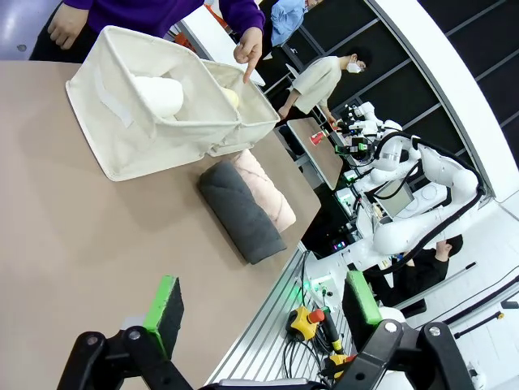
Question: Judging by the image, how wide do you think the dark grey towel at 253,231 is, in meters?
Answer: 0.075 meters.

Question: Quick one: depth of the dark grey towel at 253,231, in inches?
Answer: 21.7 inches.

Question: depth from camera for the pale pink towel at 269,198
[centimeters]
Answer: 69.1 centimeters.

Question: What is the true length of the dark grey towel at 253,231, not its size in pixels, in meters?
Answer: 0.203 meters.

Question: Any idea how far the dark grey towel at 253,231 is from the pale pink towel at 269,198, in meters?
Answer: 0.157 meters.

